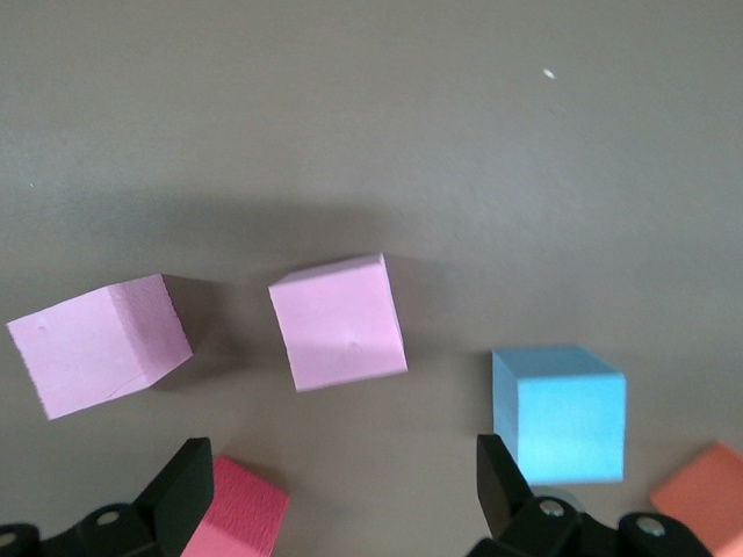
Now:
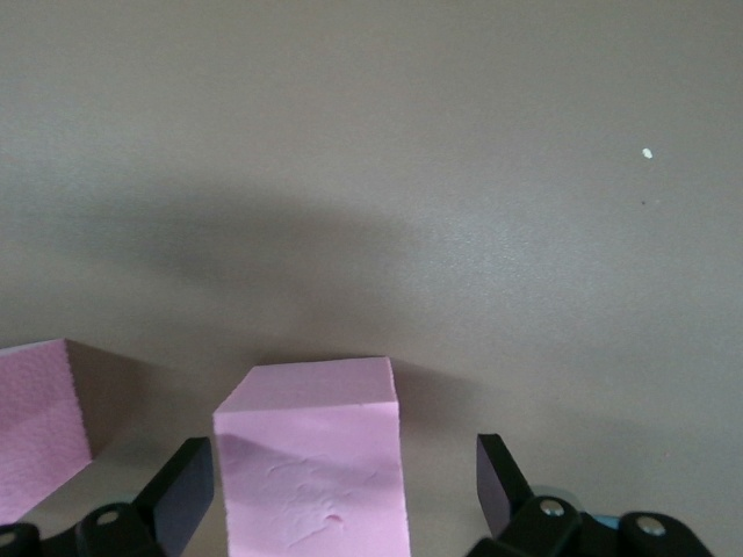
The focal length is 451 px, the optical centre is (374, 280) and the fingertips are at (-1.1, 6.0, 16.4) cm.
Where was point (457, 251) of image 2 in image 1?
[420, 168]
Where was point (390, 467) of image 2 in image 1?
[384, 305]
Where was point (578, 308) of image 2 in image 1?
[515, 198]
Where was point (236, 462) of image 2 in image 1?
[288, 315]
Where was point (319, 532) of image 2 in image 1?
[345, 354]
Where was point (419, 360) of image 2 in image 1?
[404, 253]
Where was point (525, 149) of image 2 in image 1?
[457, 85]
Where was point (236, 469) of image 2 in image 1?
[288, 320]
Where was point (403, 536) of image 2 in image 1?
[400, 352]
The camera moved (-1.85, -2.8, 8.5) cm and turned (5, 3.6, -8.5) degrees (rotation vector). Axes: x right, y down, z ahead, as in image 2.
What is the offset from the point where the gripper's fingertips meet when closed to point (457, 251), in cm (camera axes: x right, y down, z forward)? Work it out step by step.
Match in image 1: (420, 168)
Lens distortion: small
Without the rotation = (420, 168) rotated by (-5, -3.6, 8.5) degrees = (404, 215)
Parallax in x = 404 - 457 = -53 px
Pixels from centre = 404 - 374 = 30 px
Depth = (focal length * move right - pixels from centre * move ahead) / parallax = (451 * (-1.85) - 30 * 8.5) / (-53) = (-834.35 - 255) / (-53) = -1089.35 / (-53) = 20.6 cm
Right of the camera = (x - centre x) * depth / focal length = (457 - 374) * 20.6 / 451 = 3.8 cm
Down from the camera = (y - centre y) * depth / focal length = (251 - 280) * 20.6 / 451 = -1.3 cm
From the fingertips = (right, down, depth) - fingertips = (3.8, -1.3, 20.6) - (-1.1, 6.0, 16.4) = (4.9, -7.3, 4.2) cm
Would the fingertips close on that exact spot? no
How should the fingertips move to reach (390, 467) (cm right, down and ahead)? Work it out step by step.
Match in image 1: (384, 305)
Lens distortion: small
Without the rotation = (384, 305) rotated by (-5, -3.6, 8.5) degrees = (349, 344)
Parallax in y = 344 - 467 = -123 px
Pixels from centre = 344 - 280 = 64 px
Depth = (focal length * move down - pixels from centre * move ahead) / parallax = (451 * (-2.8) - 64 * 8.5) / (-123) = (-1262.8 - 544) / (-123) = -1806.8 / (-123) = 14.7 cm
Right of the camera = (x - centre x) * depth / focal length = (390 - 374) * 14.7 / 451 = 0.5 cm
Down from the camera = (y - centre y) * depth / focal length = (467 - 280) * 14.7 / 451 = 6.1 cm
From the fingertips = (right, down, depth) - fingertips = (0.5, 6.1, 14.7) - (-1.1, 6.0, 16.4) = (1.6, 0.1, -1.7) cm
Would the fingertips close on that exact spot? yes
